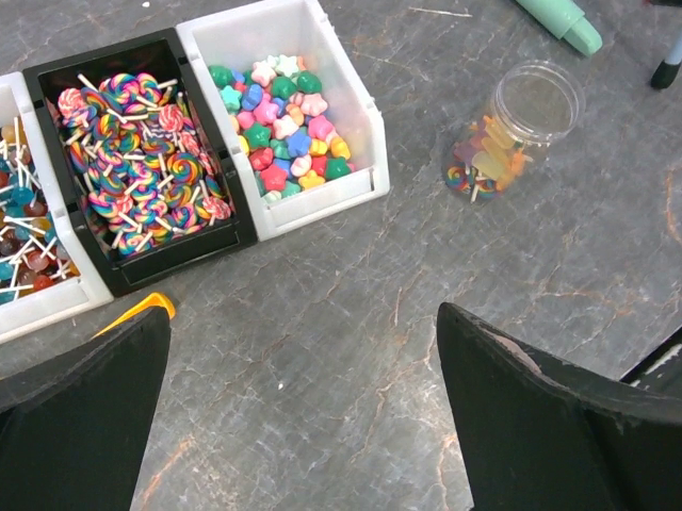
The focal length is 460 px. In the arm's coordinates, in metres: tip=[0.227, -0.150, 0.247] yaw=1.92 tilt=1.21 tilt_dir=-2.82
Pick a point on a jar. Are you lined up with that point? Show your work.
Jar: pixel (528, 117)
Spot straight below the gripper: (288, 374)
Error right in the image ≈ 0.168 m
Error up in the image ≈ 0.169 m
Image right, in the arm's axes = (cos(yaw), sin(yaw)) = (cos(1.92), sin(1.92)) = (-0.342, 0.940)
Image up, in the arm's axes = (-sin(yaw), cos(yaw)) = (-0.940, -0.342)
Move = error right * image right + error up * image up = 0.168 * (-0.342, 0.940) + 0.169 * (-0.940, -0.342) = (-0.216, 0.100) m
Goal = tip + move = (0.227, -0.150) + (-0.216, 0.100) = (0.011, -0.050) m
Distance to move = sqrt((-0.216)^2 + 0.100^2) = 0.238 m
Lined up (within 0.02 m)? 0.238 >= 0.02, so no
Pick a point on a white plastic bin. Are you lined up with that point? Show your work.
White plastic bin: pixel (273, 27)
Spot straight below the gripper: (288, 374)
Error right in the image ≈ -0.016 m
Error up in the image ≈ 0.290 m
Image right, in the arm's axes = (cos(yaw), sin(yaw)) = (cos(1.92), sin(1.92)) = (-0.342, 0.940)
Image up, in the arm's axes = (-sin(yaw), cos(yaw)) = (-0.940, -0.342)
Move = error right * image right + error up * image up = -0.016 * (-0.342, 0.940) + 0.290 * (-0.940, -0.342) = (-0.267, -0.114) m
Goal = tip + move = (0.227, -0.150) + (-0.267, -0.114) = (-0.040, -0.264) m
Distance to move = sqrt((-0.267)^2 + (-0.114)^2) = 0.290 m
Lined up (within 0.02 m)? 0.290 >= 0.02, so no
